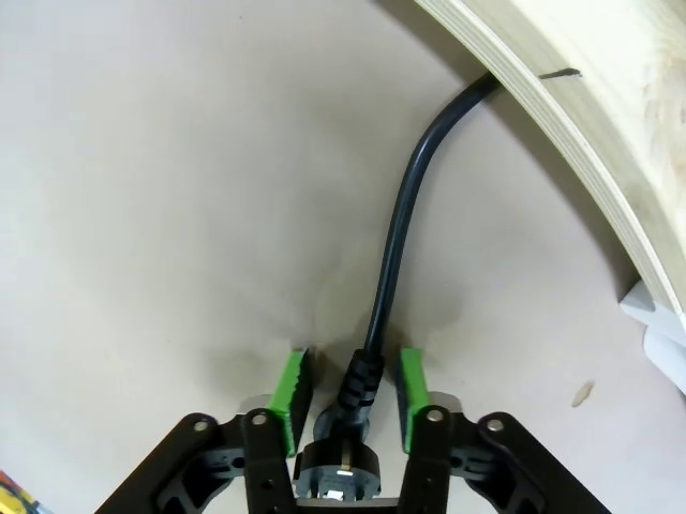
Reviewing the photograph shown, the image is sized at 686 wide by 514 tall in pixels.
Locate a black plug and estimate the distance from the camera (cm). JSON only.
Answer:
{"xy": [360, 390], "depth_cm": 14.7}

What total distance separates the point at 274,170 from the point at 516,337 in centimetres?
12.0

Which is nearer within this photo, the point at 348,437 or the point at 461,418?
the point at 461,418

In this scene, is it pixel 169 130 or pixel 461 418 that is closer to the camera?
pixel 461 418

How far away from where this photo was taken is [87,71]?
0.387 ft

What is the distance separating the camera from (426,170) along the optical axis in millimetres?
133

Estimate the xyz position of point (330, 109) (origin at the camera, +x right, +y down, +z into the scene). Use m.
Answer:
(-0.004, -0.054, 0.126)

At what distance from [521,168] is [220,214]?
11.3cm

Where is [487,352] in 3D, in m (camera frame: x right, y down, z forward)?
(0.062, 0.037, 0.157)

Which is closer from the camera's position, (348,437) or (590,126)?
(590,126)

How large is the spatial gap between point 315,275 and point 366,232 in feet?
0.08

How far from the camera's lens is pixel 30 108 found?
121 mm

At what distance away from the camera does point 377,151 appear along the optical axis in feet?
0.43

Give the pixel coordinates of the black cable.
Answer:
(390, 247)

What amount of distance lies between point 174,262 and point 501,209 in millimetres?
128

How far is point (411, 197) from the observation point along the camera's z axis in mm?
132

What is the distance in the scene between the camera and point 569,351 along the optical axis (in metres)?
0.16

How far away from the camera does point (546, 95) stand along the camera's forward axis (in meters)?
0.08

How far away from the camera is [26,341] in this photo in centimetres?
15.9
